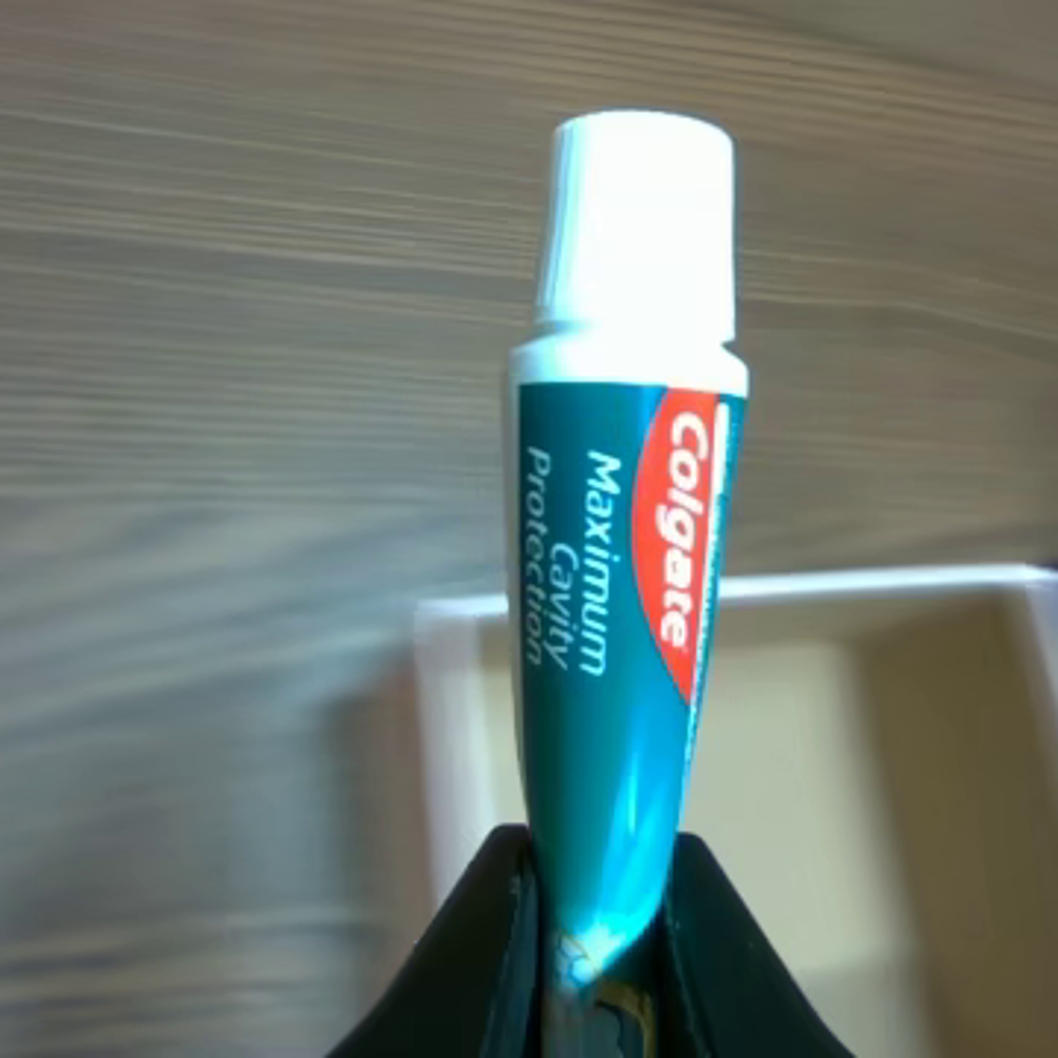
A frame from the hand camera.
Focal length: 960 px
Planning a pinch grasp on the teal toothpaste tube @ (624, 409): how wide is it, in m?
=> 0.017 m
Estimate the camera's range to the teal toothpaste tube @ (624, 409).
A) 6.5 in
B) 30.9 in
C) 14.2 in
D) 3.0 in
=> D) 3.0 in
